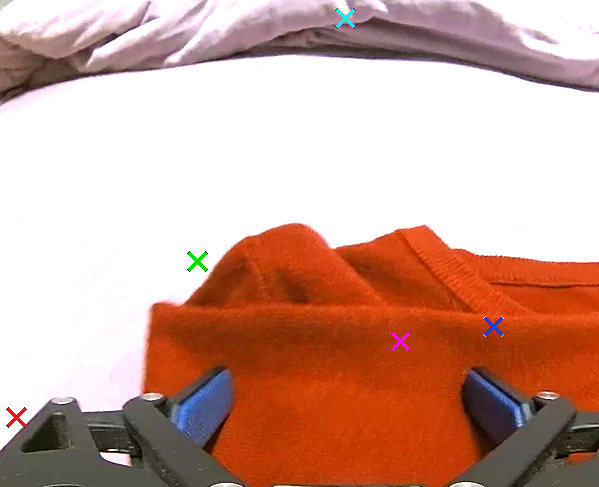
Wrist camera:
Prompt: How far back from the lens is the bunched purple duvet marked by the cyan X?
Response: 23.0 inches

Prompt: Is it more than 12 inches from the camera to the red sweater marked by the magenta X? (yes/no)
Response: no

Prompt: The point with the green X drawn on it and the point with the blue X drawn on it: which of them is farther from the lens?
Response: the point with the green X drawn on it

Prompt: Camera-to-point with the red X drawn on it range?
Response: 5.9 inches

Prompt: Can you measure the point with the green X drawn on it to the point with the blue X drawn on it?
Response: 6.3 inches

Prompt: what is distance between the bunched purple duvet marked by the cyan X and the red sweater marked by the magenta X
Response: 23.3 inches

